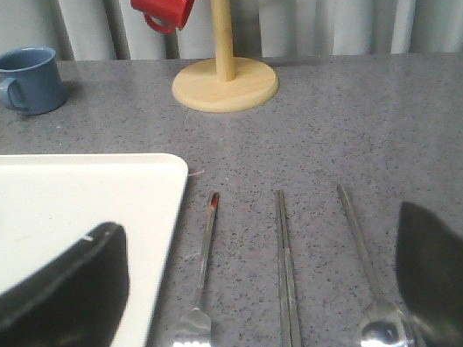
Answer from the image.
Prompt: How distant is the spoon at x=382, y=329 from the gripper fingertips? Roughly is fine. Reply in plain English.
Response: The distance separating the spoon at x=382, y=329 from the fingertips is 23 cm.

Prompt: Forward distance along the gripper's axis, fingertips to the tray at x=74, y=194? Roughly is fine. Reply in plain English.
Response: The tray at x=74, y=194 lies ahead of the gripper tips, along the gripper axis, by 28 cm.

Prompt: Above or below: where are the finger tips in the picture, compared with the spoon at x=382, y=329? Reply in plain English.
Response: The finger tips appear above the spoon at x=382, y=329 in the picture.

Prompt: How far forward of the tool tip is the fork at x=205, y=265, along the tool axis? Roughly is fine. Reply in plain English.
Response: The approach depth from the fingertips to the fork at x=205, y=265 is about 19 cm.

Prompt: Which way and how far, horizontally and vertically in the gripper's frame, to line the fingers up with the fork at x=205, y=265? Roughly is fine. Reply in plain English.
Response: Aligning the claw with the fork at x=205, y=265 in gripper coordinates takes 5 cm to the left and 15 cm down.

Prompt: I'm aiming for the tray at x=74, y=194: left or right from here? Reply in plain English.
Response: Relative to the end effector, the tray at x=74, y=194 falls on the left.

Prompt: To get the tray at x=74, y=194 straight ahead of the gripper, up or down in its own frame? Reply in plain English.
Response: To aim directly at the tray at x=74, y=194, the end effector must shift, in its own frame, down.

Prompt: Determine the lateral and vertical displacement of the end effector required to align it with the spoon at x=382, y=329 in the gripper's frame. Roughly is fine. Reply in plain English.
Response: In the gripper frame, pointing the fingers straight at the spoon at x=382, y=329 calls for a shift of 8 cm to the right and 16 cm down.

